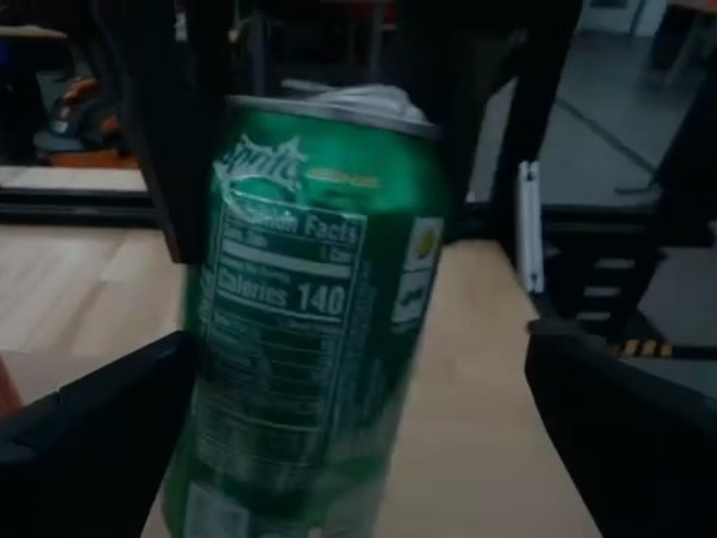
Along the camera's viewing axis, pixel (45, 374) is 40.0 centimetres out.
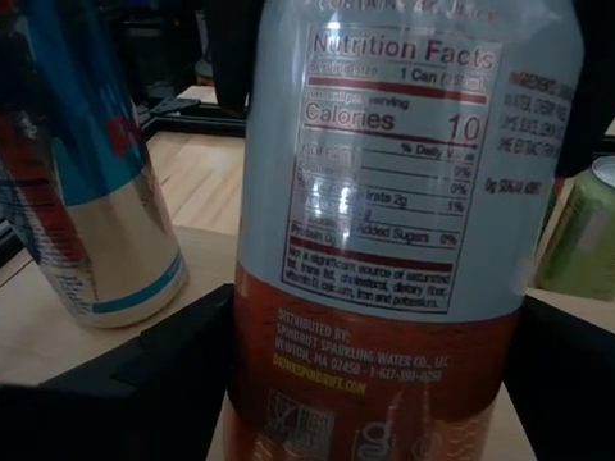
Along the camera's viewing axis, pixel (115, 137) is 14.2 centimetres out.
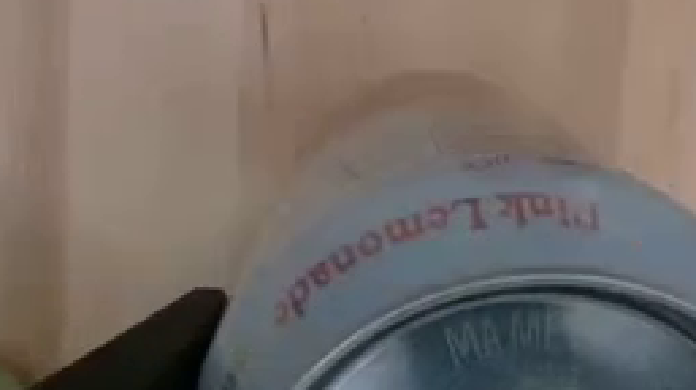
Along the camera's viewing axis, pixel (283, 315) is 8.1 centimetres out.
